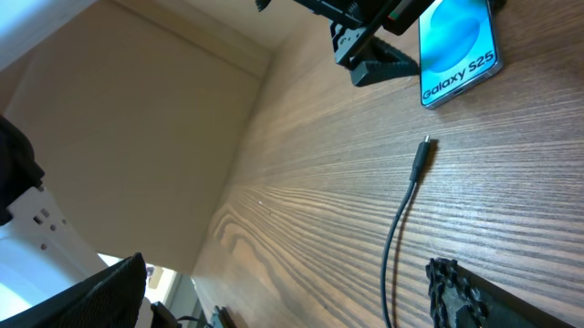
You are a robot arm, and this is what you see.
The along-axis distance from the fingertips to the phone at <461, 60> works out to 18.5 cm.
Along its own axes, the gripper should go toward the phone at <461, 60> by 14.1 cm right and 4.8 cm up.
